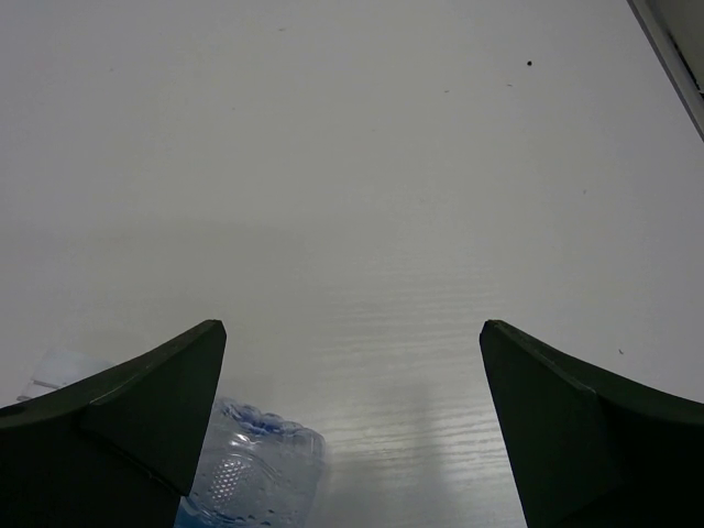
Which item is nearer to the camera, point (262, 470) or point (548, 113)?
point (262, 470)

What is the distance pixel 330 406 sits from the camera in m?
0.206

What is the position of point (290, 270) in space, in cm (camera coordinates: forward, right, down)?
(23.7, -3.8, 0.0)

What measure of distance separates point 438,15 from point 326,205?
7.77 inches

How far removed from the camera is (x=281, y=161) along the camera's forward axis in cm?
27.0

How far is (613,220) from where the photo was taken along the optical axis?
25.9cm

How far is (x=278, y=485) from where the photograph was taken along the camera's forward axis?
0.180m

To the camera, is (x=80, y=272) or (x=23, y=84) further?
(x=23, y=84)

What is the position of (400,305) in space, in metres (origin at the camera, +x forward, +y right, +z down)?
(0.230, 0.022, 0.019)

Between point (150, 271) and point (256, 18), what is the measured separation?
21.8cm

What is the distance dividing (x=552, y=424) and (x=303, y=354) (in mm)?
139

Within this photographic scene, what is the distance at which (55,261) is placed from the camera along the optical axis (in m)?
0.235

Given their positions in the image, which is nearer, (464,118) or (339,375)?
(339,375)

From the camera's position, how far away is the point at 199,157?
0.269 m

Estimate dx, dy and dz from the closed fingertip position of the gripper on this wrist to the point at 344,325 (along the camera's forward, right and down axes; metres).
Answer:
(0.075, -0.005, 0.007)

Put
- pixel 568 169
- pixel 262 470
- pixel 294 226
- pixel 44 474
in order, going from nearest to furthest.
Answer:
1. pixel 44 474
2. pixel 262 470
3. pixel 294 226
4. pixel 568 169

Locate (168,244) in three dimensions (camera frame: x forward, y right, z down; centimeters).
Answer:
(24.2, -10.7, -1.4)

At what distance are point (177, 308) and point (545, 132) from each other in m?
0.254

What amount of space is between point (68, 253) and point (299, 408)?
156 mm

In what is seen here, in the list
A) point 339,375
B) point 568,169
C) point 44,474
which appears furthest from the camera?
point 568,169

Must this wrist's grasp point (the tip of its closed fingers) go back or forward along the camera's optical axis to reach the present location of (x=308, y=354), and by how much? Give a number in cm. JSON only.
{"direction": "forward", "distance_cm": 6.8}

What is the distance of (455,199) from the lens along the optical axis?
0.261m

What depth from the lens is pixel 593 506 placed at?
82 millimetres

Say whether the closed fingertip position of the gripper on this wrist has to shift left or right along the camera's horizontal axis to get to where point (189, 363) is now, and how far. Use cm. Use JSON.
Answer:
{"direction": "left", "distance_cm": 4.4}

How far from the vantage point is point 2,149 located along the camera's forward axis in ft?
0.877

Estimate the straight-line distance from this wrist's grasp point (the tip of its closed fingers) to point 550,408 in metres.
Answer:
0.069

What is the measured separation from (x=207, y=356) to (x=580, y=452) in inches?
4.06
